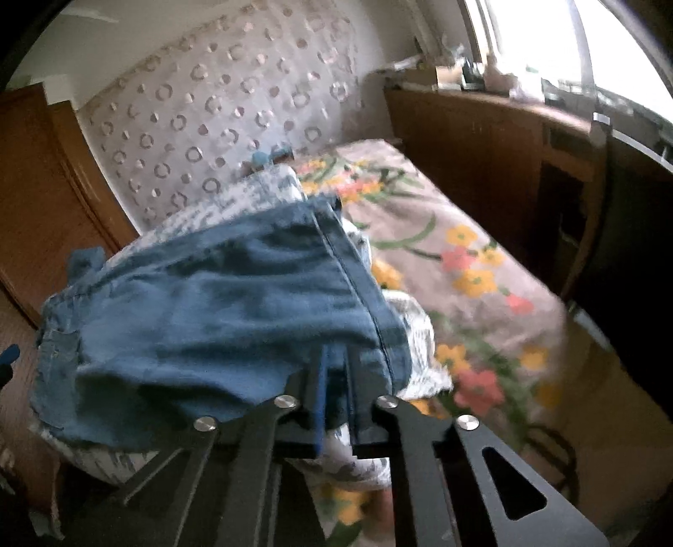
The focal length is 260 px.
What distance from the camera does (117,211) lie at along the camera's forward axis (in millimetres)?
1699

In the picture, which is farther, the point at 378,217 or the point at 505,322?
the point at 378,217

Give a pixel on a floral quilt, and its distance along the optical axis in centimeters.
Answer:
(454, 269), 46.4 centimeters

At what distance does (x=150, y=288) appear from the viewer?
0.195 metres

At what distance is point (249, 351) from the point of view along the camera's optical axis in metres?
0.125

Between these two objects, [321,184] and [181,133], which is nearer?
[321,184]

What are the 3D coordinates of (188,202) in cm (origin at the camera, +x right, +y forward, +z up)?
(-129.9, 202.5, 80.3)

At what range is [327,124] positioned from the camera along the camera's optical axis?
183.7 centimetres

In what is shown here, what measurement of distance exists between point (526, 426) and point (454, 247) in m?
0.380

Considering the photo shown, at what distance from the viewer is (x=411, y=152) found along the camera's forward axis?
177.6 centimetres

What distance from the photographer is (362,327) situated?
0.402 feet

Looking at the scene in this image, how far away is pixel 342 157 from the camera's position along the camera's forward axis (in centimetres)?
118.3

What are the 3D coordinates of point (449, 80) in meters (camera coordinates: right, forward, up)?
(0.719, 1.102, 1.290)

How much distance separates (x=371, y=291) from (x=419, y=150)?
192.4 cm

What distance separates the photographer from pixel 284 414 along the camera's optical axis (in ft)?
0.236

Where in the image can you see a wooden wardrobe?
(51, 202)

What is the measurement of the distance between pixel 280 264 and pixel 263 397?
0.092 meters

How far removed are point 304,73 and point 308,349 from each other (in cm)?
223.3

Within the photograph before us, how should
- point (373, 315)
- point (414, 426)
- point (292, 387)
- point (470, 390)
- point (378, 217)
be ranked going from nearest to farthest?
point (414, 426) < point (292, 387) < point (373, 315) < point (470, 390) < point (378, 217)
